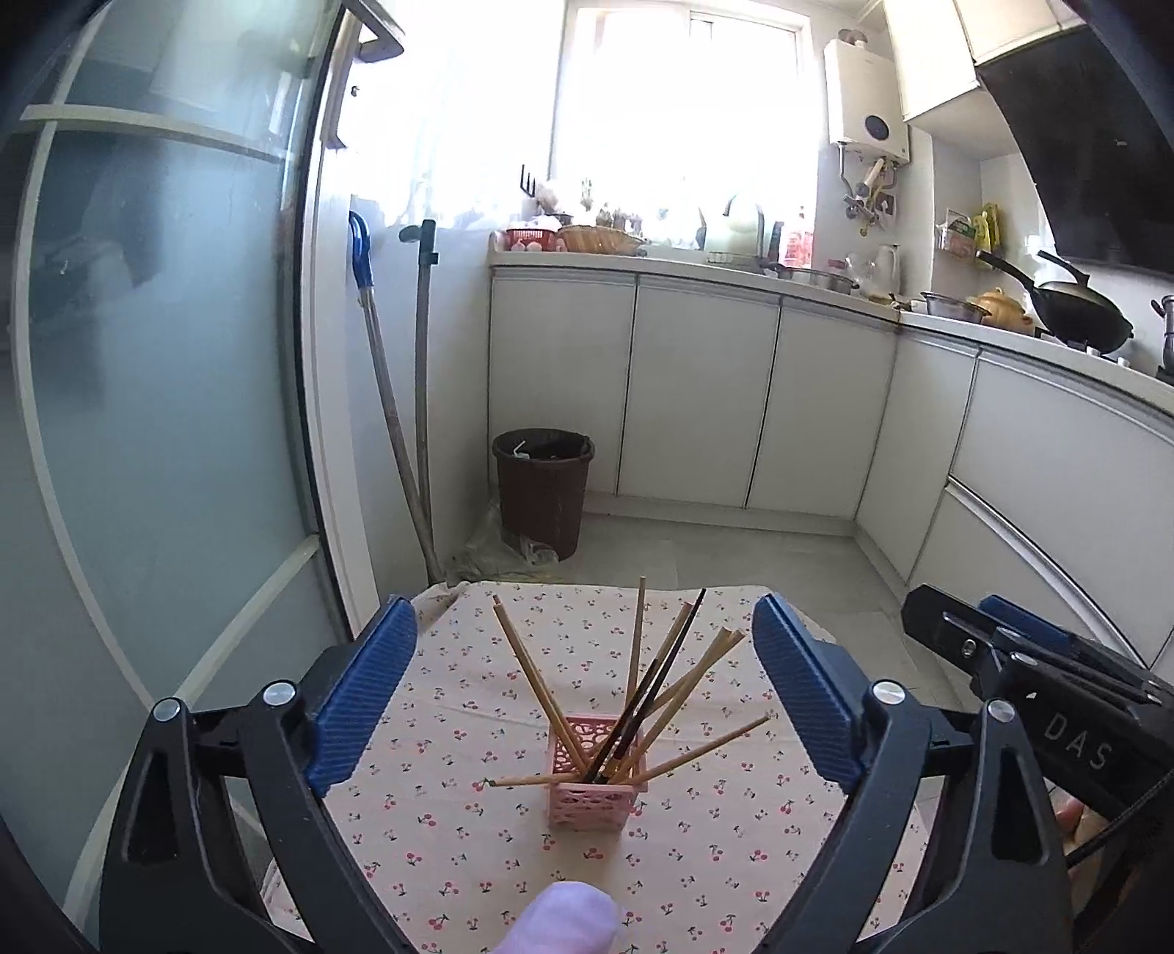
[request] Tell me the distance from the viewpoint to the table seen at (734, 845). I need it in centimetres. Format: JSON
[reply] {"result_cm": 29.5}
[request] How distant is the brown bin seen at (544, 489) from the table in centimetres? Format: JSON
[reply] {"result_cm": 85.8}
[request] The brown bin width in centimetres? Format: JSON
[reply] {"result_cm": 21.6}
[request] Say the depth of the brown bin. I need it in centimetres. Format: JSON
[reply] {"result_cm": 106.0}
